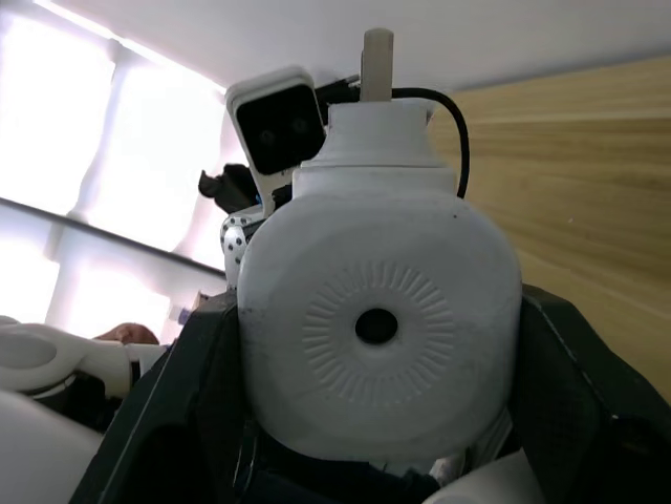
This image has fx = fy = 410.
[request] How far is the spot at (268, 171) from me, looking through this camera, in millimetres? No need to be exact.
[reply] 213
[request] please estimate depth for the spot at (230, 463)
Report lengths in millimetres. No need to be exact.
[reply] 72
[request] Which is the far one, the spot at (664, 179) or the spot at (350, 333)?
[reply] spot at (664, 179)
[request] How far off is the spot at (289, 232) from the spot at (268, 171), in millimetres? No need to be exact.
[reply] 142
